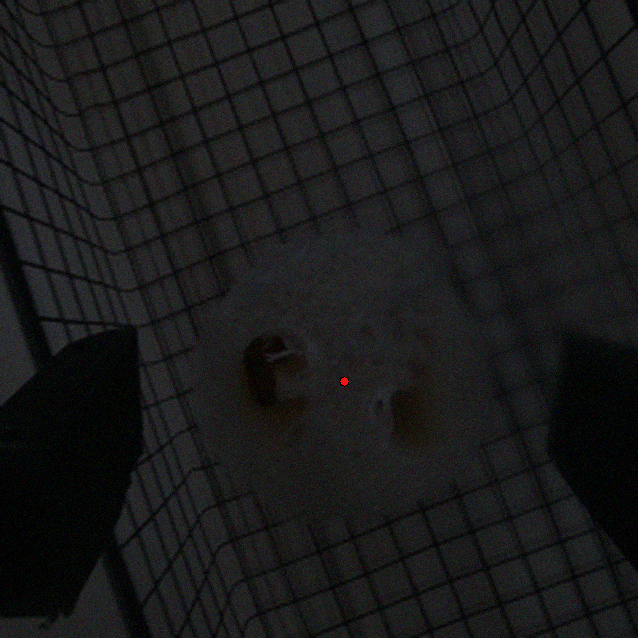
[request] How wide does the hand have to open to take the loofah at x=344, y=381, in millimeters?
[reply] 60
